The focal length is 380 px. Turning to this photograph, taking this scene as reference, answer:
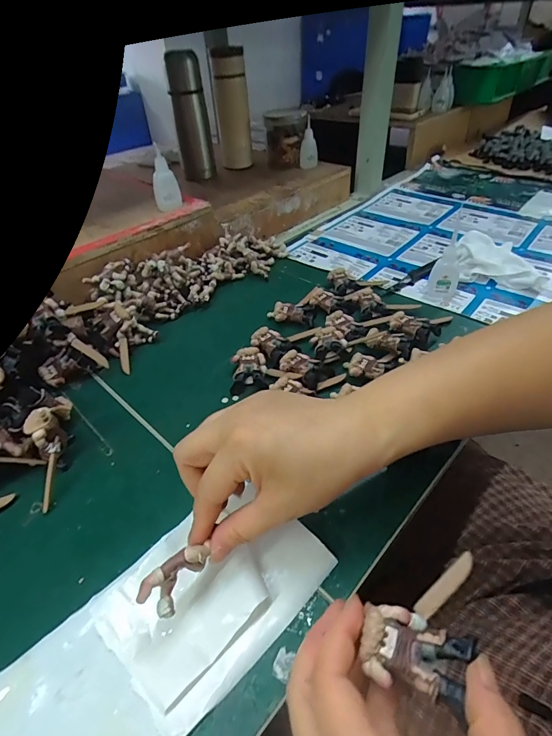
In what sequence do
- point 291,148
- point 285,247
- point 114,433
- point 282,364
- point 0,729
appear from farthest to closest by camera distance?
point 291,148
point 285,247
point 282,364
point 114,433
point 0,729

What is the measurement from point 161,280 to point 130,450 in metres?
0.244

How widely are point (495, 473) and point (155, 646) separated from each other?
16.50 inches

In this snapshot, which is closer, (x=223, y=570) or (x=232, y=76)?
(x=223, y=570)

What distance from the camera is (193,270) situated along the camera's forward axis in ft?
1.751

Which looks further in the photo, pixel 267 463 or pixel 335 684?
pixel 267 463

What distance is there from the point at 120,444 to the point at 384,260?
454mm

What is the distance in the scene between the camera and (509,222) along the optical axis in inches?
26.03

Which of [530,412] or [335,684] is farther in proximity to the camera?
[530,412]

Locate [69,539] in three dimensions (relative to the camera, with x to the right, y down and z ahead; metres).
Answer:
(-0.157, 0.130, 0.291)

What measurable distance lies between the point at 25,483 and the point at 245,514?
214 mm

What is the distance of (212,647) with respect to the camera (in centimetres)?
23.2

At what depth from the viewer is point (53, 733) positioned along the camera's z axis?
0.212m

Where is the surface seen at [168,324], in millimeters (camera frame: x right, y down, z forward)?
(-137, -56, 493)

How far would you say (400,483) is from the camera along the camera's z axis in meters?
0.299

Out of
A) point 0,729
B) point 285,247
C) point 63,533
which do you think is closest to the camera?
point 0,729

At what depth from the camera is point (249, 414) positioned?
0.758 ft

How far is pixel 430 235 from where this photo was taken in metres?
0.635

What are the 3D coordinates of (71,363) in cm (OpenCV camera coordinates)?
(-21.6, -0.5, 40.5)

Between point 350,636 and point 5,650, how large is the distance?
0.718 feet

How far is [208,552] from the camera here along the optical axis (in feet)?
0.773

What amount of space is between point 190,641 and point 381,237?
0.615 meters

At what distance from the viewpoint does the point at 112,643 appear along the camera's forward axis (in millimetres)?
237
